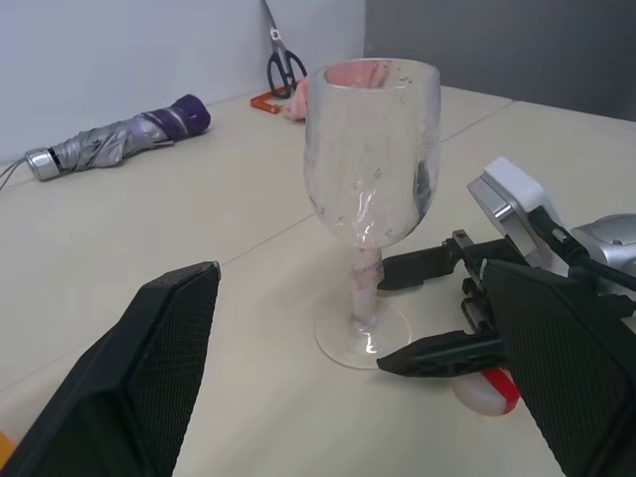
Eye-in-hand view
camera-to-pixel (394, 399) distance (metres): 0.238
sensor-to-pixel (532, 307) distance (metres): 0.081
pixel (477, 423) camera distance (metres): 0.224
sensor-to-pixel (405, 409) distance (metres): 0.232
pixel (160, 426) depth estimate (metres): 0.067
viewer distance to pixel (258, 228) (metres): 0.391
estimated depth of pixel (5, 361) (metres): 0.270
